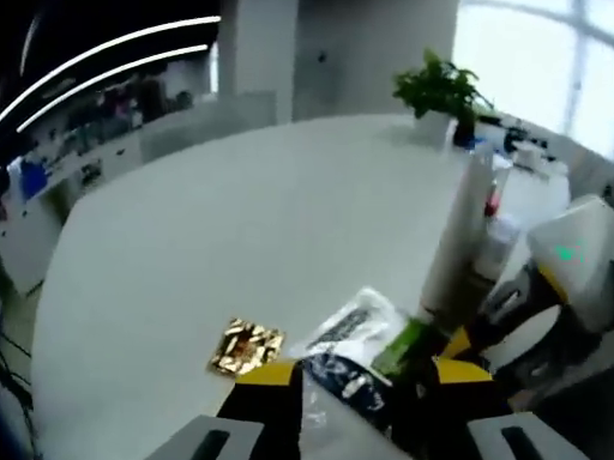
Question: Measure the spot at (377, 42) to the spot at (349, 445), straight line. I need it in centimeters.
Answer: 298.1 cm

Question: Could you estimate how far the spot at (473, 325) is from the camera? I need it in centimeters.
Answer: 15.8 cm

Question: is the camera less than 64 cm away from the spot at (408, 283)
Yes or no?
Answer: Yes

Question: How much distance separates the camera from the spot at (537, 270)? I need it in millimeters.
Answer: 121 mm

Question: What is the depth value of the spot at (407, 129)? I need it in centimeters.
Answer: 101.8 cm

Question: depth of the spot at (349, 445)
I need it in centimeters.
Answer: 14.0 cm

